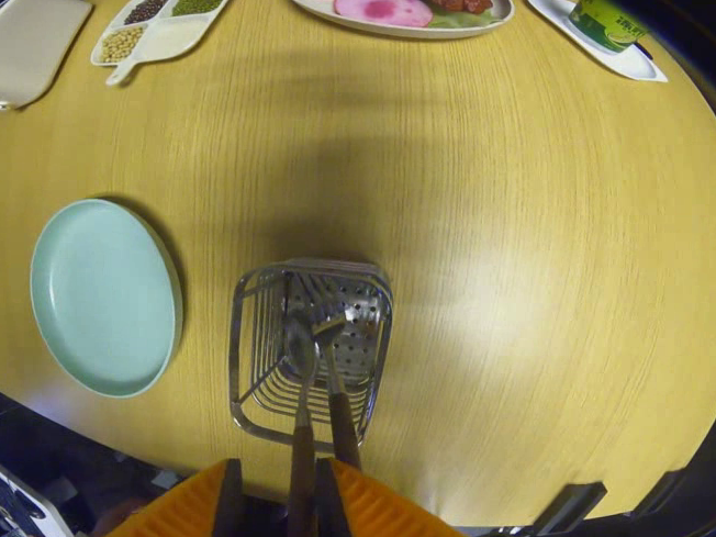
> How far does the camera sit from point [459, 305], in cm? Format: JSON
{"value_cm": 25}
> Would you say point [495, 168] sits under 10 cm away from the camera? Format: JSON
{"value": false}
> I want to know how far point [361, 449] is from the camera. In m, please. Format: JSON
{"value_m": 0.27}
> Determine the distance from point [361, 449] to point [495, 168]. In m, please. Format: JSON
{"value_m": 0.27}
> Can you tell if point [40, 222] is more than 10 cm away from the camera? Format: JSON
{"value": true}
